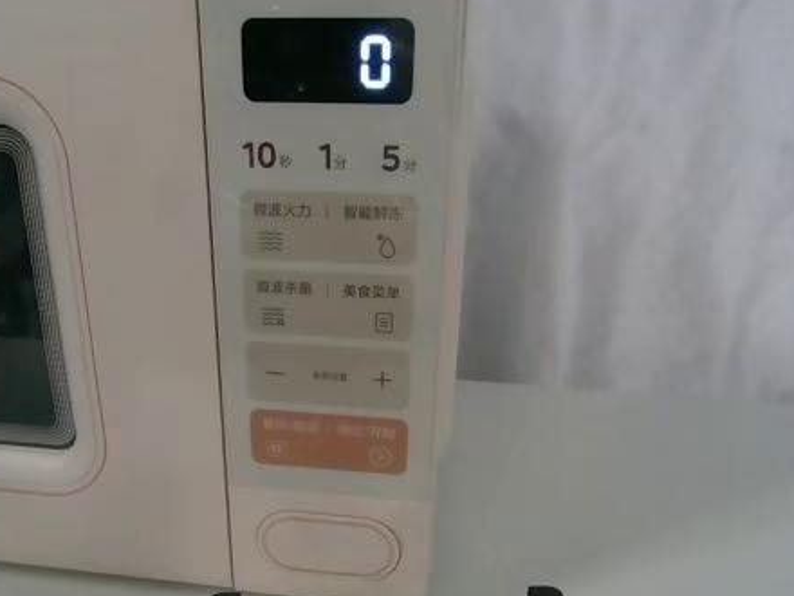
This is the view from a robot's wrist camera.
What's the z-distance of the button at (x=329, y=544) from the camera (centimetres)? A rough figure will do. 28 centimetres
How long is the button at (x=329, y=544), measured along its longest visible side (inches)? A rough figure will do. 2 inches
